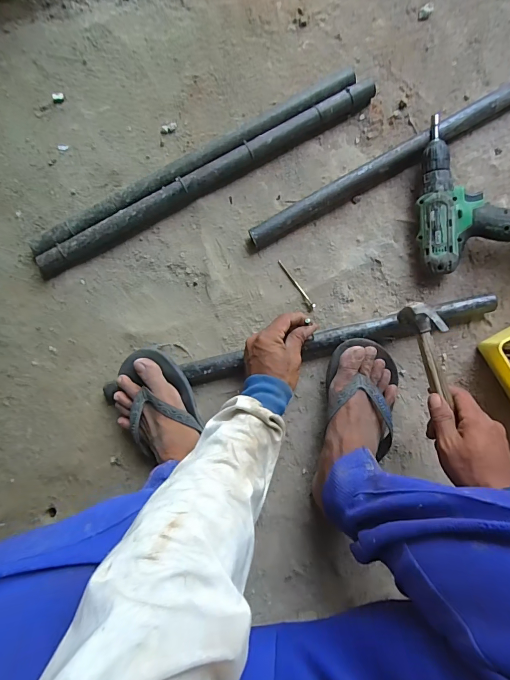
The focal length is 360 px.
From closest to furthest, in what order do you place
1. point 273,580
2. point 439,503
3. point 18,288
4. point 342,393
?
point 439,503
point 342,393
point 273,580
point 18,288

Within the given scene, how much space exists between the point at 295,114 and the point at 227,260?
0.829 feet

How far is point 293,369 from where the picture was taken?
46.6cm

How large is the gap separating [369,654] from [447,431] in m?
0.234

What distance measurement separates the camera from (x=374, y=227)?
576mm

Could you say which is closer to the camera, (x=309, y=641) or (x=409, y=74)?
(x=309, y=641)

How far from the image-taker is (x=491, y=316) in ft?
1.804

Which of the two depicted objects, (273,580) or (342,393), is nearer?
(342,393)

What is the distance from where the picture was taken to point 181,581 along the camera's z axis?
26.1 centimetres

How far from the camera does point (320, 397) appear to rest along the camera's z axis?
56.2 cm

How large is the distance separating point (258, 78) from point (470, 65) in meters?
0.344

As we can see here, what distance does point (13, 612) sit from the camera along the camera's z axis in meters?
0.252

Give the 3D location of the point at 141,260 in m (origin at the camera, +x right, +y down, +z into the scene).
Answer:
(-0.186, -0.130, 0.593)

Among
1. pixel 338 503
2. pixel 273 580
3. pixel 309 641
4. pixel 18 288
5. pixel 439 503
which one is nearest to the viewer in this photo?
pixel 439 503

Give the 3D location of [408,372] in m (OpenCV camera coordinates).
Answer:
(0.238, 0.051, 0.557)

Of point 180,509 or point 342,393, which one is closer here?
point 180,509

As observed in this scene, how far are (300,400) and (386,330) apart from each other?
168mm

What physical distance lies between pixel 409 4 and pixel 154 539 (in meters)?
0.844

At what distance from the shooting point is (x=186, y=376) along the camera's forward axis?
0.539m

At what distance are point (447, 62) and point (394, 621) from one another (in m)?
0.771

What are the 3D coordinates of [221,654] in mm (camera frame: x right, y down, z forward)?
(-21, 197, 226)

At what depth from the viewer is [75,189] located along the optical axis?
604mm

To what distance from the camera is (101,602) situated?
0.231 meters
